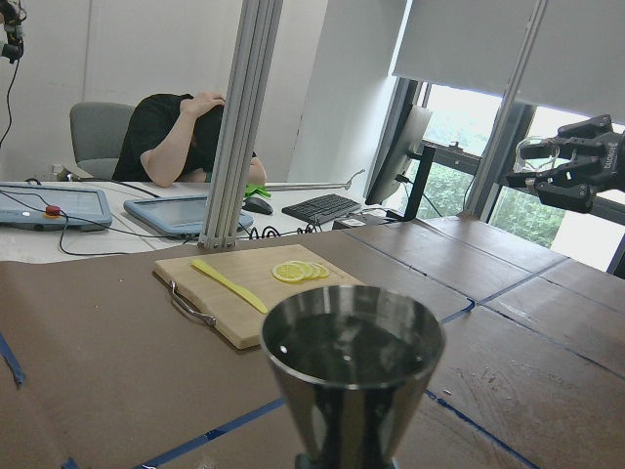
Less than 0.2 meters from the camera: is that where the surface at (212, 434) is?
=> no
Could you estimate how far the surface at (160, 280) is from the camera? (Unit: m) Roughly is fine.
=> It's roughly 0.7 meters from the lens.
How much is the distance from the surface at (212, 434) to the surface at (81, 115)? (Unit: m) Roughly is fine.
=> Estimated: 1.8 meters.
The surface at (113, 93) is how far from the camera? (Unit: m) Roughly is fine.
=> Looks like 2.5 meters.
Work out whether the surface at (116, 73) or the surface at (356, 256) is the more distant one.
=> The surface at (116, 73) is the farther one.
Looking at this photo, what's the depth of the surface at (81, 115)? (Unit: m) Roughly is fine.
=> That's 1.9 meters.
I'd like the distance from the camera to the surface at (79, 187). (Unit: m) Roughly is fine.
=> It's about 1.2 meters away.
